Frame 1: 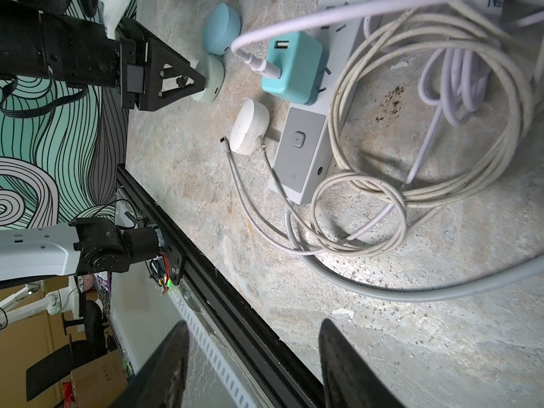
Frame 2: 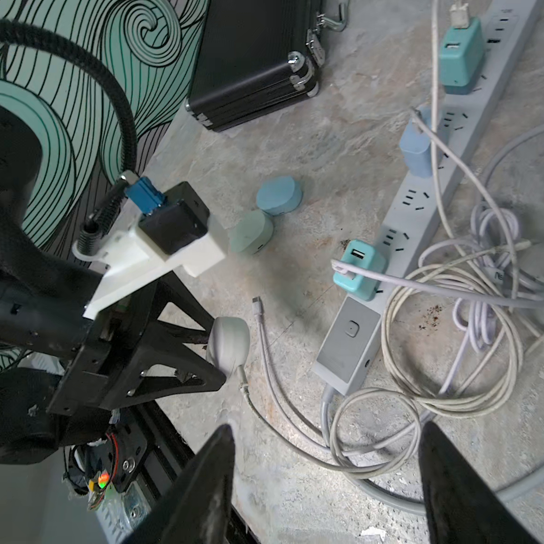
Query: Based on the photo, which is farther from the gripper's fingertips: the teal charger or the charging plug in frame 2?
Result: teal charger
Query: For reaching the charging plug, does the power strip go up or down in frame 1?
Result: up
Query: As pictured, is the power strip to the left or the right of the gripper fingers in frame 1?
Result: right
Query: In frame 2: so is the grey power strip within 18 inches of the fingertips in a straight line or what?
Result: Yes
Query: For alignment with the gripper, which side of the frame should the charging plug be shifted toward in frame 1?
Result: left
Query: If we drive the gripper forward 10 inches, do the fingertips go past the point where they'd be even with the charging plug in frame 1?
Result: Yes
